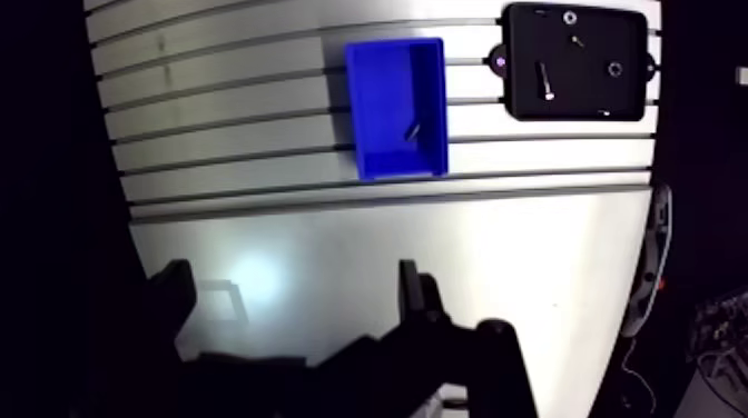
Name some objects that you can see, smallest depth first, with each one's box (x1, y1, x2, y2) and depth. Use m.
- metal nut: [608, 61, 623, 78]; 0.465 m
- blue plastic bin: [346, 38, 447, 180]; 0.504 m

